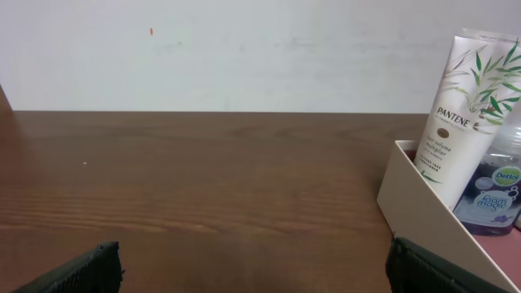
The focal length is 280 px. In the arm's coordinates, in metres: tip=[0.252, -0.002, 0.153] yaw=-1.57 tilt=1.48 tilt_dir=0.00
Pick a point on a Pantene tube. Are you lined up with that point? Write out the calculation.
Pantene tube: pixel (480, 86)
Going straight down, the gripper lands: below the picture
Error right in the picture ≈ 0.189 m
Error up in the picture ≈ 0.158 m
Picture right, in the arm's axes = (cos(yaw), sin(yaw)) = (cos(-1.57), sin(-1.57)) = (0.001, -1.000)
Picture up, in the arm's axes = (-sin(yaw), cos(yaw)) = (1.000, 0.001)
Move = error right · picture right + error up · picture up = 0.189 · (0.001, -1.000) + 0.158 · (1.000, 0.001) = (0.158, -0.189) m
Goal = tip + move = (0.252, -0.002) + (0.158, -0.189) = (0.410, -0.191) m
Distance to move = √(0.158² + (-0.189)²) = 0.246 m
Lined up (within 0.02 m)? 0.246 ≥ 0.02, so no
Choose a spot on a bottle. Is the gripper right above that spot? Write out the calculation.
Bottle: pixel (487, 209)
Going straight down, the gripper lands: below the picture
Error right in the picture ≈ 0.257 m
Error up in the picture ≈ 0.157 m
Picture right, in the arm's axes = (cos(yaw), sin(yaw)) = (cos(-1.57), sin(-1.57)) = (0.001, -1.000)
Picture up, in the arm's axes = (-sin(yaw), cos(yaw)) = (1.000, 0.001)
Move = error right · picture right + error up · picture up = 0.257 · (0.001, -1.000) + 0.157 · (1.000, 0.001) = (0.157, -0.257) m
Goal = tip + move = (0.252, -0.002) + (0.157, -0.257) = (0.409, -0.259) m
Distance to move = √(0.157² + (-0.257)²) = 0.301 m
Lined up (within 0.02 m)? 0.301 ≥ 0.02, so no
